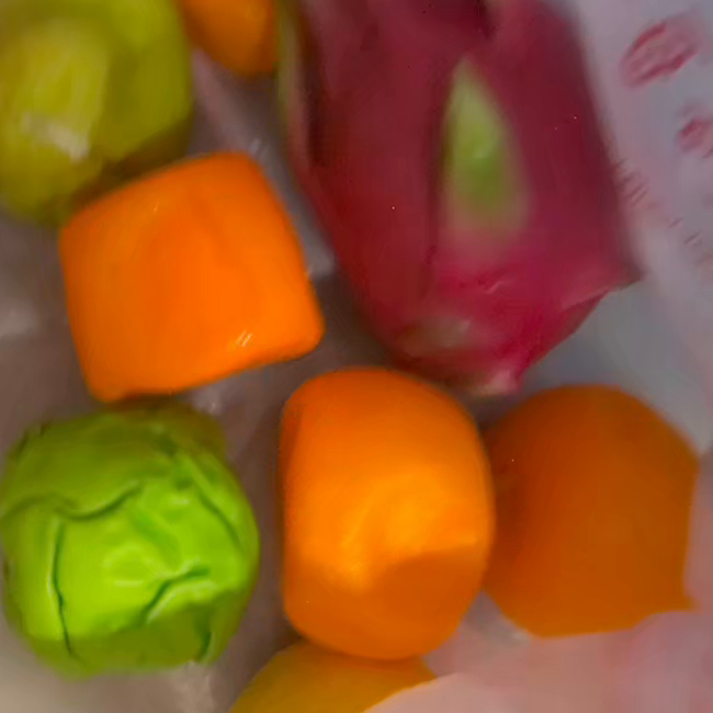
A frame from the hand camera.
If the dragon fruit at (445, 143) got shoved toward the green fruit at (123, 512), would it move to the right from the camera's view?
Answer: no
When pixel columns are numbered from the left, which object has the smaller column index, the green fruit at (123, 512) or the yellow fruit at (314, 686)?
Answer: the green fruit
If the image is turned a quarter turn counterclockwise, does the yellow fruit at (314, 686) end up lower or higher than the dragon fruit at (445, 143)?
Answer: lower
